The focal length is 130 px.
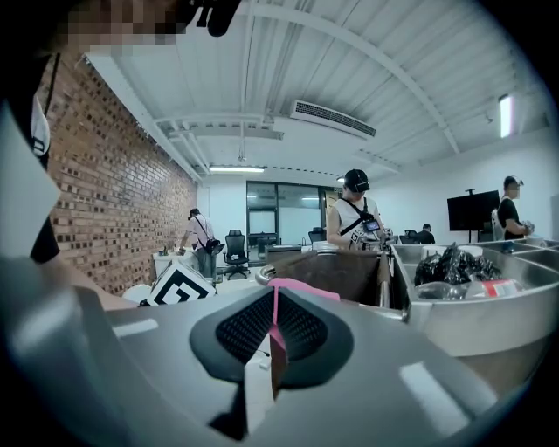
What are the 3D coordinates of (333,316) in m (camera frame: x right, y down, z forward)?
(0.030, 0.055, 0.061)

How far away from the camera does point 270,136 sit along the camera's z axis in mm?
2130

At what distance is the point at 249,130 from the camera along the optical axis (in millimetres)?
2059

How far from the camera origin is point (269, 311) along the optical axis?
94 mm

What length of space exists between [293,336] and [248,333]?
3.5cm

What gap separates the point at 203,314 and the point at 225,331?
1.5 centimetres

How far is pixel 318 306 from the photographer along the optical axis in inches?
2.83

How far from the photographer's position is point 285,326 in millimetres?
92

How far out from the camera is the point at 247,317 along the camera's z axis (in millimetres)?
70

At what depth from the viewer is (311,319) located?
0.215ft

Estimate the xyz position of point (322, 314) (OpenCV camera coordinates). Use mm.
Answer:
(24, 55, 63)

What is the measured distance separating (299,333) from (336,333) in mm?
38

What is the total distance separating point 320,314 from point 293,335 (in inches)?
1.55

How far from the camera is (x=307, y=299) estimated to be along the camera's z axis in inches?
3.20

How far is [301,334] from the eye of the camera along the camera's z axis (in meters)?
0.071

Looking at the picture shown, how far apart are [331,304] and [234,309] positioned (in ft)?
0.199

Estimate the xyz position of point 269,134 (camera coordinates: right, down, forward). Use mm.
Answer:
(-179, -1484, 2127)
